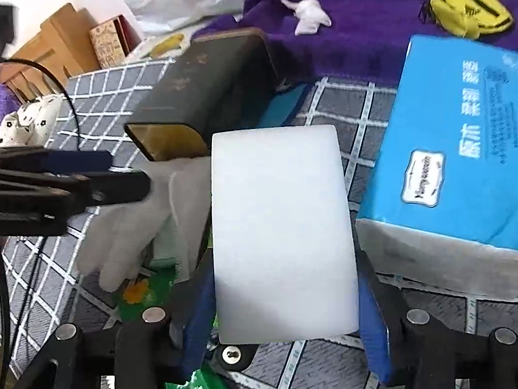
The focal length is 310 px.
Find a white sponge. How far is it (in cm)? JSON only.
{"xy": [282, 233], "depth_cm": 10.2}
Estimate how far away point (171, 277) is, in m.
0.179
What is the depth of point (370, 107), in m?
0.233
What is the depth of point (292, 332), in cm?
9.6
